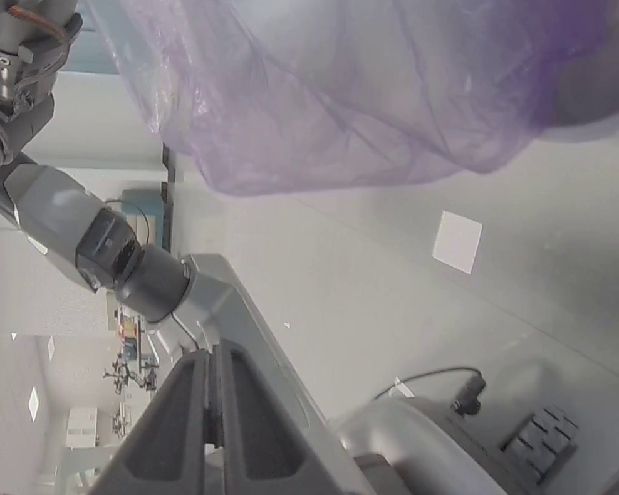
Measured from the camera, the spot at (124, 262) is thirty-four centimetres away.
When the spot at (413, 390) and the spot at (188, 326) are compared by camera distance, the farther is the spot at (413, 390).
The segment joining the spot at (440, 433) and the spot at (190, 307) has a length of thirty centimetres.
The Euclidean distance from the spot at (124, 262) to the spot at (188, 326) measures eleven centimetres.
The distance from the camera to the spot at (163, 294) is thirty-six centimetres.
